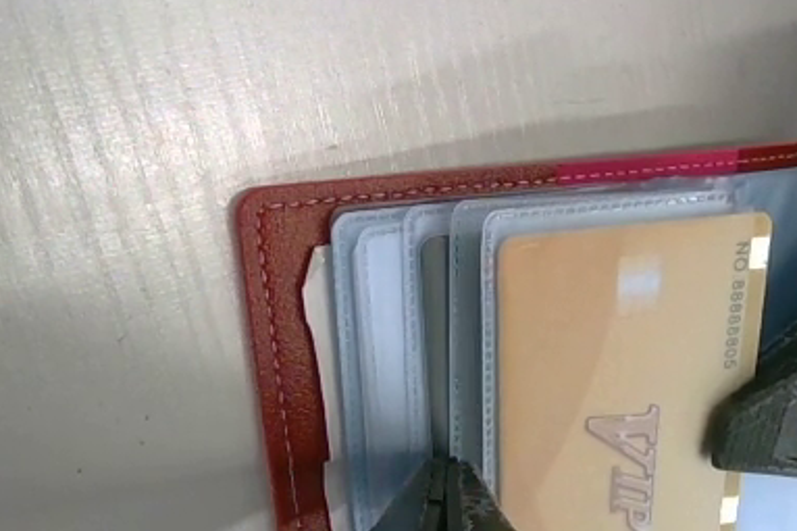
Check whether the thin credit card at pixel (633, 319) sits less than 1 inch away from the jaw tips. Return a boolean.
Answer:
false
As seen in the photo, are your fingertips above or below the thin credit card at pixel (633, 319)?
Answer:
below
